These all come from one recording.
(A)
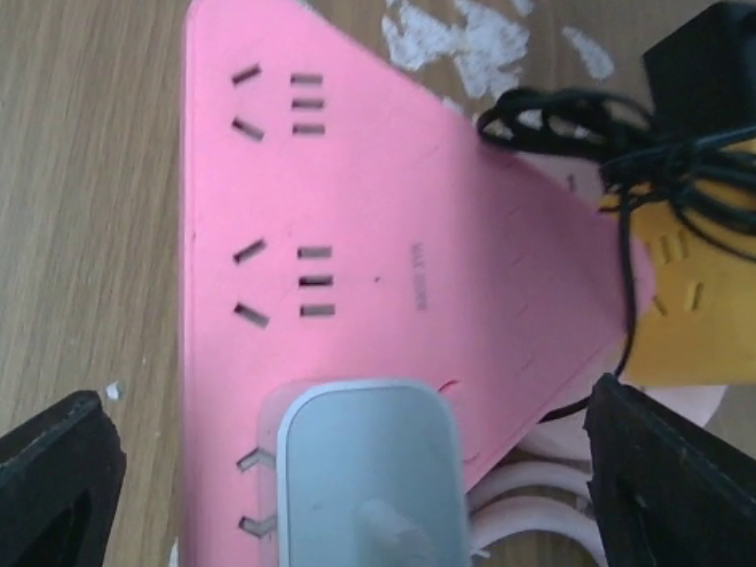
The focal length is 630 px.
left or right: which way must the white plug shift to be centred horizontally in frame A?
left
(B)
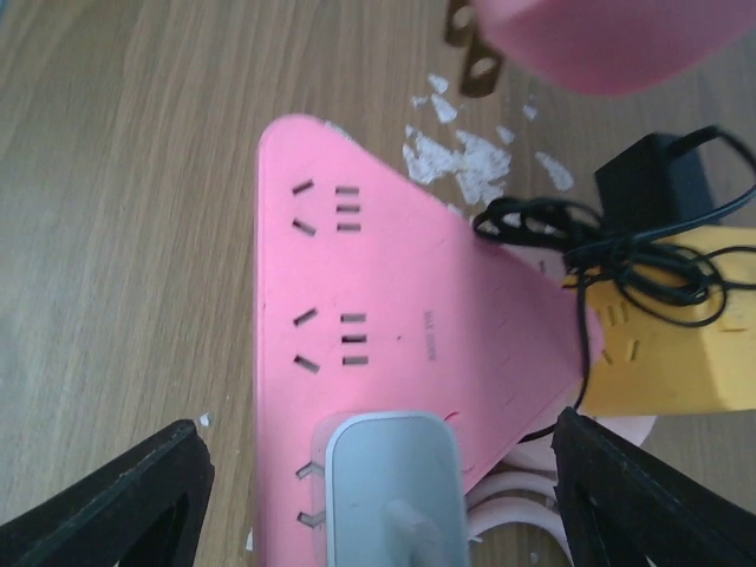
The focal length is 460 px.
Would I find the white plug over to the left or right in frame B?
right
